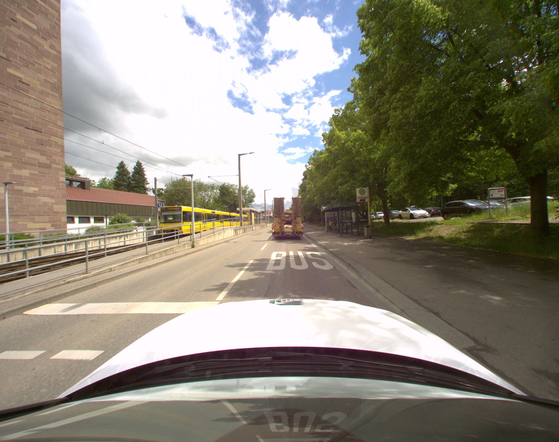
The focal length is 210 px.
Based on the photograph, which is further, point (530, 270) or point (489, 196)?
point (489, 196)

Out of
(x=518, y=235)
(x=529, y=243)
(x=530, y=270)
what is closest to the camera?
(x=530, y=270)

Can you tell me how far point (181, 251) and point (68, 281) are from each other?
521 cm

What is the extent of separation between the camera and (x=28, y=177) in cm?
1805

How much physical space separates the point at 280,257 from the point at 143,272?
4.78 m

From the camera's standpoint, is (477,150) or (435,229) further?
(435,229)

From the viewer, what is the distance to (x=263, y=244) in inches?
551

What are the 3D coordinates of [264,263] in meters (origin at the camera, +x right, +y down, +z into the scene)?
(-0.69, 1.55, 7.51)

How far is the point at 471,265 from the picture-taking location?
555cm

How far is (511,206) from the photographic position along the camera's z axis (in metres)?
14.0

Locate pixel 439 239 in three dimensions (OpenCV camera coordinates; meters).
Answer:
(8.13, 1.02, 10.89)

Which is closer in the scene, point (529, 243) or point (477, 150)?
point (477, 150)

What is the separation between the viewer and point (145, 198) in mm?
40307

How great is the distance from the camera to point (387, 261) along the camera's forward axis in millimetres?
6476

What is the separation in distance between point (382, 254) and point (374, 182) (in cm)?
1035

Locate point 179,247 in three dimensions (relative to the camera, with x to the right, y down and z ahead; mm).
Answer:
(-5078, 1353, 10265)

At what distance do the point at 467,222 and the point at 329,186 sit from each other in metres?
10.1

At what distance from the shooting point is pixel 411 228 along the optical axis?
51.2ft

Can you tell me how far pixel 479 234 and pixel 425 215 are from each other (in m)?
19.5

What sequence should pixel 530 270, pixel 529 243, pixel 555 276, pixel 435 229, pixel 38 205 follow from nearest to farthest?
pixel 555 276 < pixel 530 270 < pixel 529 243 < pixel 435 229 < pixel 38 205

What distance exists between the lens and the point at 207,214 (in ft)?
93.6

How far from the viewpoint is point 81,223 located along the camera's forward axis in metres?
24.6

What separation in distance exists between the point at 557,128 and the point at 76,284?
31.5ft
